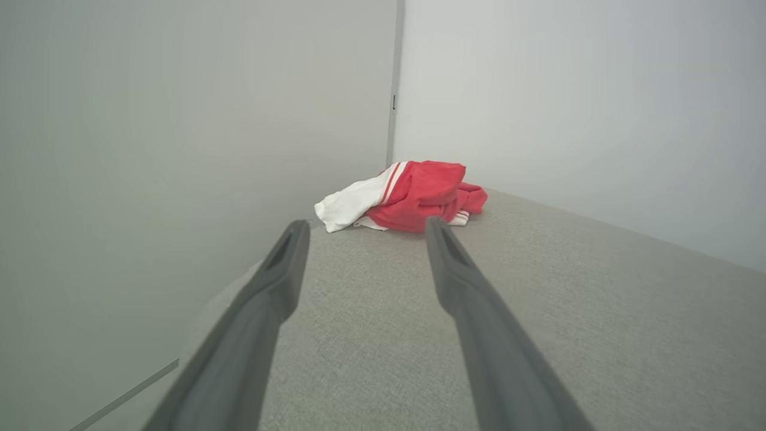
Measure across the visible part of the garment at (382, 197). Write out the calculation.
Real size ≈ 23.8 cm
Opposite edges: (323, 199), (486, 194)
Size in the image = sqrt((486 - 323)^2 + (199 - 194)^2) = 163 px
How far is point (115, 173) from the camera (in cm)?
35.6
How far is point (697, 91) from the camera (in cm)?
47.7
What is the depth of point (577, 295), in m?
0.29
